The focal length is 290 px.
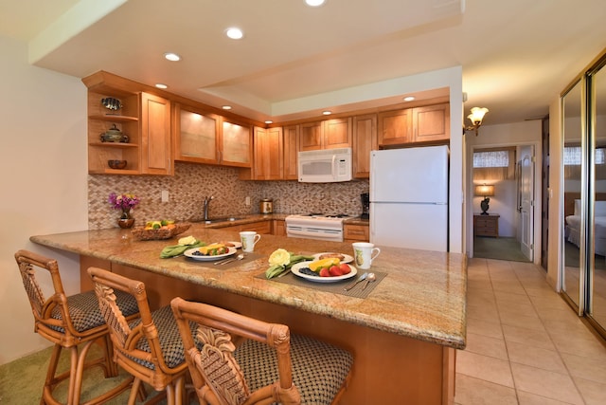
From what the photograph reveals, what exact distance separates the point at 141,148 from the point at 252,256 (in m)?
1.81

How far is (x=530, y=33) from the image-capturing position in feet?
6.68

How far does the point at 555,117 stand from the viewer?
3344mm

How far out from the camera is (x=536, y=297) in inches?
126

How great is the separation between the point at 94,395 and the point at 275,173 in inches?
117

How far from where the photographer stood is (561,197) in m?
3.11

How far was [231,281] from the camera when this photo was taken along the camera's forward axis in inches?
44.3

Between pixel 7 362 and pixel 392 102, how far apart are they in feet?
12.9

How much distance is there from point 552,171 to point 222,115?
394 cm

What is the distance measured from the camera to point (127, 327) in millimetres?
1160

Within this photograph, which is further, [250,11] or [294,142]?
[294,142]

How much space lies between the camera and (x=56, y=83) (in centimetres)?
231

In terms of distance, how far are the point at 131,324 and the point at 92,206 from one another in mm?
1479

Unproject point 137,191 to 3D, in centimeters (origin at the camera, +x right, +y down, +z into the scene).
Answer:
(-166, -11, 291)

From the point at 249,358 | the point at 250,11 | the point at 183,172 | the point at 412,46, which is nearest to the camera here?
the point at 249,358

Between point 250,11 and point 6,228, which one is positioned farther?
point 6,228

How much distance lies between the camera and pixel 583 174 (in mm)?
2633

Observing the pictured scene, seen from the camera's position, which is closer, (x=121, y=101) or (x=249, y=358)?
(x=249, y=358)

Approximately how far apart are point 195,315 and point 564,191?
3.81m

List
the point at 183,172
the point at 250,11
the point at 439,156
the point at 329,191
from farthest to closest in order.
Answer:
the point at 329,191 > the point at 183,172 > the point at 439,156 > the point at 250,11

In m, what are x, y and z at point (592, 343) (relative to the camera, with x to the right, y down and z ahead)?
(2.27, 1.11, 2.26)

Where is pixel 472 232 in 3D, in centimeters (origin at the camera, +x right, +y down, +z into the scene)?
(304, 54, 519)

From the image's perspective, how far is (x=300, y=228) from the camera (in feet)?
11.8
